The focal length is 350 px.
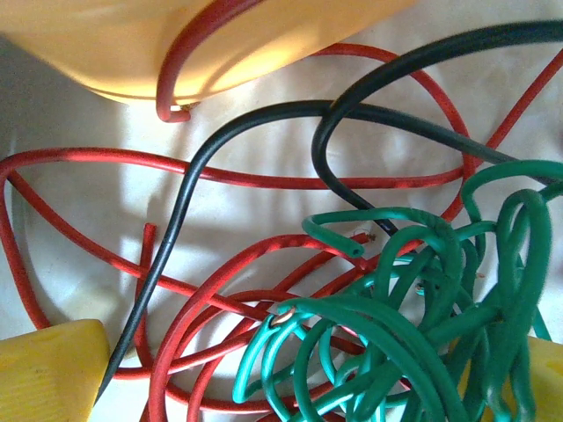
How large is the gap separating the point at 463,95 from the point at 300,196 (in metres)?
0.061

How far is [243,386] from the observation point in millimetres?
90

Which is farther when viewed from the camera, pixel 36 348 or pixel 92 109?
pixel 92 109

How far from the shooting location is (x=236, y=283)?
0.335ft

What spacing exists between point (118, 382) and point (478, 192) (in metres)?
0.122

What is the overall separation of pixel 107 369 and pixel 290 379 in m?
0.051

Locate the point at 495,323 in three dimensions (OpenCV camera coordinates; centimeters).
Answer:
(4.2, 2.1, 6.6)

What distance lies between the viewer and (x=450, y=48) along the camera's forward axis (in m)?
0.061

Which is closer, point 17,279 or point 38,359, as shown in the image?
point 38,359

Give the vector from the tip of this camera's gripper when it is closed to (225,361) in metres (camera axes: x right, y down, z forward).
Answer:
(-0.015, 0.009, 0.007)

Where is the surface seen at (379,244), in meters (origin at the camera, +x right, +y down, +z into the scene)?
(0.031, 0.009, 0.104)

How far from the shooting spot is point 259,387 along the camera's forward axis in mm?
96

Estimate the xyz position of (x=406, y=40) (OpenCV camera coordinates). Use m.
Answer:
(0.042, -0.055, 0.109)

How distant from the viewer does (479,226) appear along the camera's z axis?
0.083 metres

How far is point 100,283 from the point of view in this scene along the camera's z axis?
0.330 ft

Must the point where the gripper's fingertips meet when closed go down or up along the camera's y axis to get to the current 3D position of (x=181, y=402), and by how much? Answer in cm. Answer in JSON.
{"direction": "down", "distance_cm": 2.0}

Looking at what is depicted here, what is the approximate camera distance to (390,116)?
7.5 centimetres

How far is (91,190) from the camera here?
10.2cm

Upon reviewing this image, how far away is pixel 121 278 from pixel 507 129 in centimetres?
12.6

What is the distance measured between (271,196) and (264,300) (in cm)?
3.0

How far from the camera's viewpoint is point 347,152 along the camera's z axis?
106mm

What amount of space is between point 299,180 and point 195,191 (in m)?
0.031

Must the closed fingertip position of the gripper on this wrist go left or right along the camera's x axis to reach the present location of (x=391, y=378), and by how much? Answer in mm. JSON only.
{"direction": "right", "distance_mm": 22}

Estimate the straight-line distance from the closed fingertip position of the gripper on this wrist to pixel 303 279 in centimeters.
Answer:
1.9

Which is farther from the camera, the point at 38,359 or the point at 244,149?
the point at 244,149
